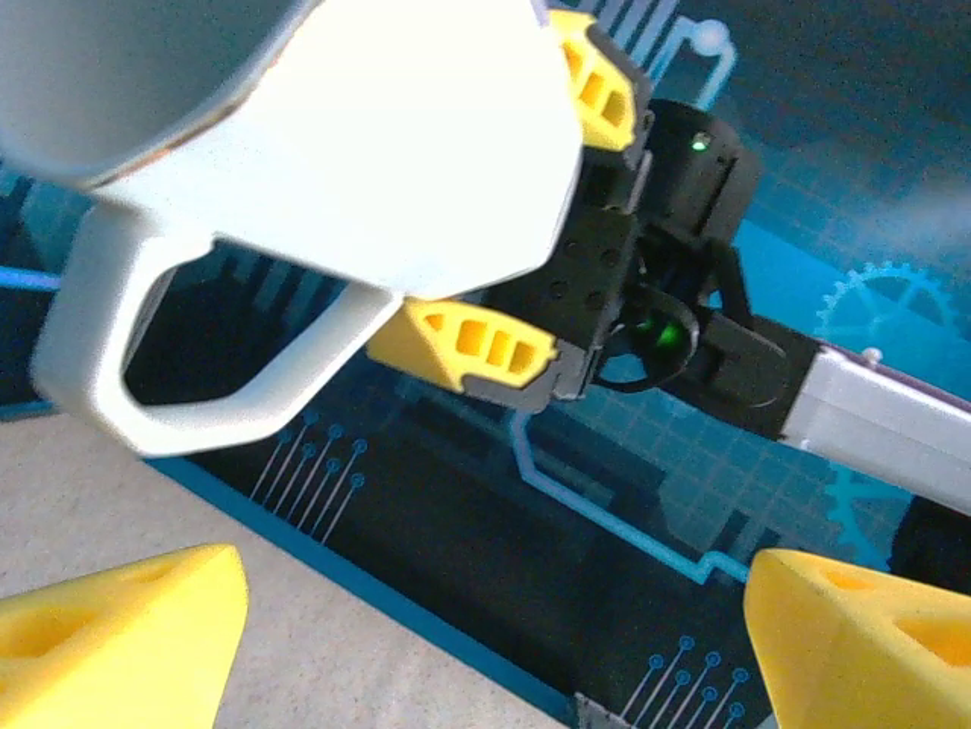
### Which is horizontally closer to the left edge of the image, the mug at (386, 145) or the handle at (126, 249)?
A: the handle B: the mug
A

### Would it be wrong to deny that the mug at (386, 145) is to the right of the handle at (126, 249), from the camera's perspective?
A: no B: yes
B

